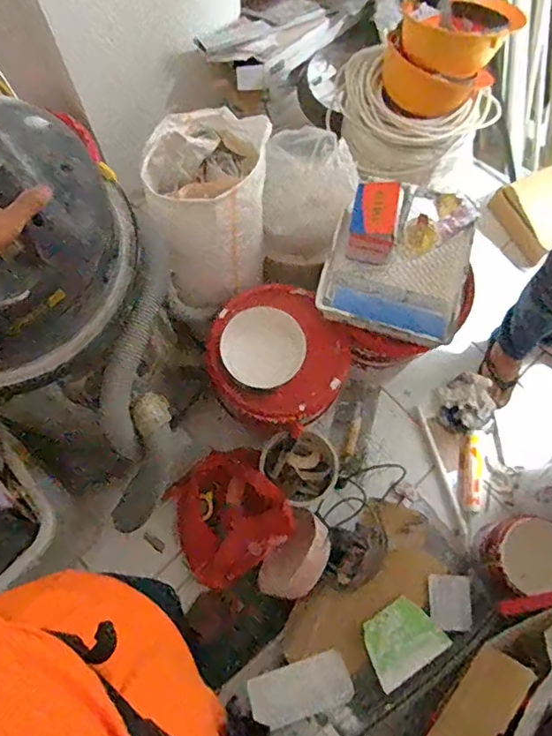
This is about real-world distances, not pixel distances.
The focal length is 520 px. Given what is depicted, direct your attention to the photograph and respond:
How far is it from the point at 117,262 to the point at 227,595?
84.8 centimetres

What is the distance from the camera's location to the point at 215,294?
1193 mm

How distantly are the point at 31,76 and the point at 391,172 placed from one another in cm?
84.9

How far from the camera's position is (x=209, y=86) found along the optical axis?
1.344 metres

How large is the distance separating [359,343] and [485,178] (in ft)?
2.748

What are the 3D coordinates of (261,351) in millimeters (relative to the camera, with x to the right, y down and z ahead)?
(-29, -33, 1053)

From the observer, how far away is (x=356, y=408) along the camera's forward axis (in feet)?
4.674

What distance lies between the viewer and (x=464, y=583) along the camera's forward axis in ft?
3.669

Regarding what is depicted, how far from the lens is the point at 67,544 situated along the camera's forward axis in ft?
3.410

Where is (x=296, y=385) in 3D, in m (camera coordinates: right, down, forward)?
(0.042, 0.036, 1.092)

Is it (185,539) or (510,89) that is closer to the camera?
(185,539)

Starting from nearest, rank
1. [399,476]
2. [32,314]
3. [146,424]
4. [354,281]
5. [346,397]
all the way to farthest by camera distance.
1. [32,314]
2. [146,424]
3. [354,281]
4. [399,476]
5. [346,397]

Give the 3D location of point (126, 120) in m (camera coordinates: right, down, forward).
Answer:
(-0.431, -0.715, 1.473)

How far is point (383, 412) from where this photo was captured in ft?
4.709

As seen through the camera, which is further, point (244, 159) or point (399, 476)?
point (399, 476)

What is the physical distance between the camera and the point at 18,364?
71.9 centimetres

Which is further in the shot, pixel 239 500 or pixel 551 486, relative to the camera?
pixel 239 500

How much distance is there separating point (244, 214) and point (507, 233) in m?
0.958

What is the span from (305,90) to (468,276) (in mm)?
784

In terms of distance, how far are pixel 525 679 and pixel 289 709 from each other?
44.6 cm

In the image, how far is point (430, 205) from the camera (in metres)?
1.109

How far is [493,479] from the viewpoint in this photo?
1375 millimetres

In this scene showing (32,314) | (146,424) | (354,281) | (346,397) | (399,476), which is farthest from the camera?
(346,397)
